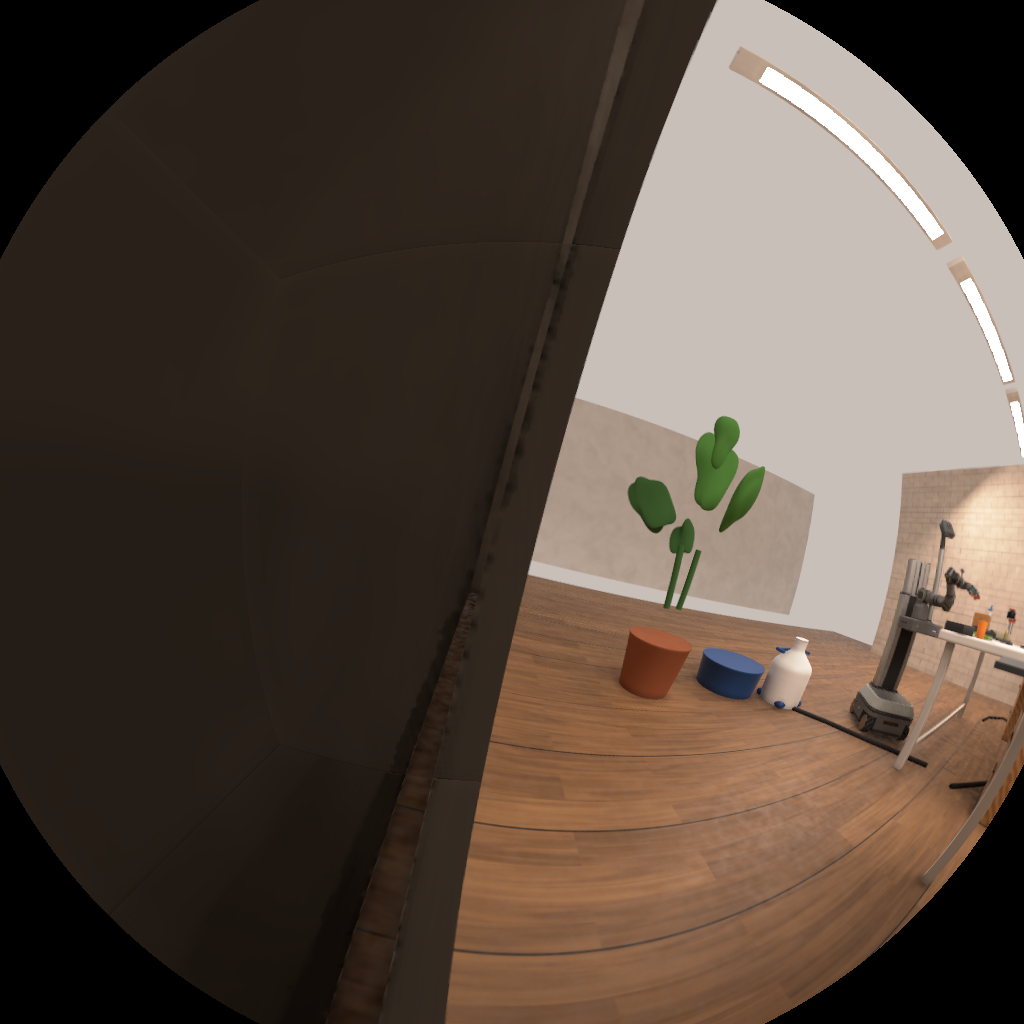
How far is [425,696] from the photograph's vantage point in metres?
0.90

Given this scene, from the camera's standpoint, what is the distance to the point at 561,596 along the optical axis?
3815 millimetres

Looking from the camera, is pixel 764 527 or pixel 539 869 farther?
pixel 764 527

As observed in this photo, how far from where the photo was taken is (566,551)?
6.40 metres

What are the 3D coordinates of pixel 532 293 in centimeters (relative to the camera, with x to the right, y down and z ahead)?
(6.6, -70.4, 95.4)

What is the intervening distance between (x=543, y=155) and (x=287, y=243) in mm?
542

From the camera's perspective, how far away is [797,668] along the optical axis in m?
1.49

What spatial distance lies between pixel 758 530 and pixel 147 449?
8738 mm

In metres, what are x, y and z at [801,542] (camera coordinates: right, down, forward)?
(7.444, 0.784, 6.629)

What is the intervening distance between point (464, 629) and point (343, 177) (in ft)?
7.21

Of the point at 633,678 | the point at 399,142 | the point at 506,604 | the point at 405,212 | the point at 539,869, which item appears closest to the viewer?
the point at 506,604

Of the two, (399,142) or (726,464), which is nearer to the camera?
(399,142)

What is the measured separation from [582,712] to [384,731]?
1.25m

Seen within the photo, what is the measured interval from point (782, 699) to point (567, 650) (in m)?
1.54

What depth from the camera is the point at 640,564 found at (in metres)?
6.46

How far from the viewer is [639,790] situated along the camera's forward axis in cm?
83.1

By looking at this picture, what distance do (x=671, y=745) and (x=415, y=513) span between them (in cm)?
149.7

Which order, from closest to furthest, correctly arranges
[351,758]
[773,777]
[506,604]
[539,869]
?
[506,604] < [351,758] < [539,869] < [773,777]

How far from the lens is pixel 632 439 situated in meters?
6.42

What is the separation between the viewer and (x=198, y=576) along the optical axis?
66 millimetres

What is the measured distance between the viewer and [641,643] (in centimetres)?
162.5

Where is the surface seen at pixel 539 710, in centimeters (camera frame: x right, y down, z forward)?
(11.8, 85.2, 130.7)

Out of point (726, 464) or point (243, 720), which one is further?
point (726, 464)
